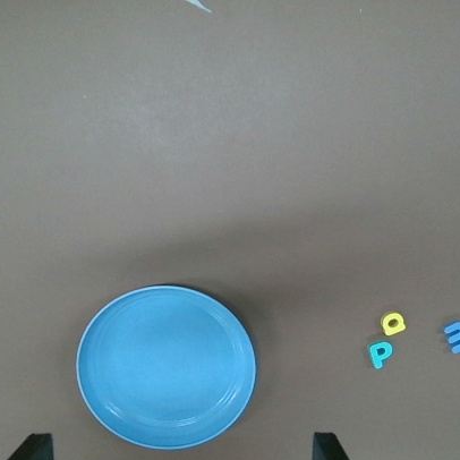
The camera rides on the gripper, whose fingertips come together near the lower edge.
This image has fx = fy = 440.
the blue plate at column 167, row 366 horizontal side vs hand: Left.
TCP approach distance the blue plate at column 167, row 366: 13.2 inches.
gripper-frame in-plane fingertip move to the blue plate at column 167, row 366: 1.6 inches left / 2.8 inches down.
